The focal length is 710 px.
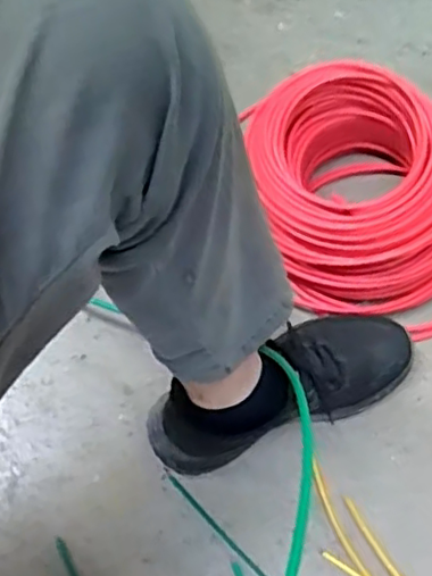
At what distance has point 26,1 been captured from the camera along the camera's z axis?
0.28 meters

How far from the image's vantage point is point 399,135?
2.607ft

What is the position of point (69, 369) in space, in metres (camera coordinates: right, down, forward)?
(-0.154, 0.088, 0.764)

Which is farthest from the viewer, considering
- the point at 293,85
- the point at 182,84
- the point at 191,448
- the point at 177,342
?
the point at 293,85

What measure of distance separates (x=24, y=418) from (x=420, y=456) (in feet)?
1.36

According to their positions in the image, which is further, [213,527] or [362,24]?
[362,24]

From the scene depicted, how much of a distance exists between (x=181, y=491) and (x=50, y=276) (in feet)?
1.45

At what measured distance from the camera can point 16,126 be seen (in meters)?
0.29

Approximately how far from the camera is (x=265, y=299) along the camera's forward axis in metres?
0.55

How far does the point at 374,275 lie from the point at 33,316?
0.47 metres

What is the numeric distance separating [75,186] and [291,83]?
1.677 ft

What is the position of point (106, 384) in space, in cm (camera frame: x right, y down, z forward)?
(-11.5, 10.3, 75.9)

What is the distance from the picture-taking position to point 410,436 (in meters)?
0.74

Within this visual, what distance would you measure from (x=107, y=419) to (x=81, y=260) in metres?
0.44

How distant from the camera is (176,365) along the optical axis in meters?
0.55

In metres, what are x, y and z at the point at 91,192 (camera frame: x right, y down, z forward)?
(-0.054, -0.041, 0.315)

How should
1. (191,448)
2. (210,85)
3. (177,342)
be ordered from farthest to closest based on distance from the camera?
(191,448) > (177,342) > (210,85)

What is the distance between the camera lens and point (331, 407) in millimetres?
709

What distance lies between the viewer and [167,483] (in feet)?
2.35

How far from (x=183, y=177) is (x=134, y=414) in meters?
0.43

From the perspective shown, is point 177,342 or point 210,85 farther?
point 177,342

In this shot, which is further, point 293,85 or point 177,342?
point 293,85

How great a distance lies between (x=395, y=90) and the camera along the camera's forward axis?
75.1 centimetres
